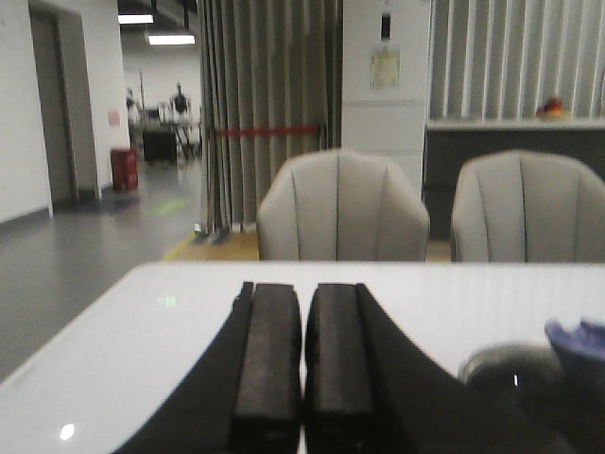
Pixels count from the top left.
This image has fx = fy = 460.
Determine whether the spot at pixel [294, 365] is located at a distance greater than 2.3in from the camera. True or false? true
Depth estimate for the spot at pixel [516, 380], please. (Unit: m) 0.413m
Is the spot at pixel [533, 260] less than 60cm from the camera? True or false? false
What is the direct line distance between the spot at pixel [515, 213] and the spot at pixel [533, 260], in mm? 140mm
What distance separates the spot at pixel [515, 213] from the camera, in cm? 131.5cm
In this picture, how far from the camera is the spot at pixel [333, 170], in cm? 137.9cm
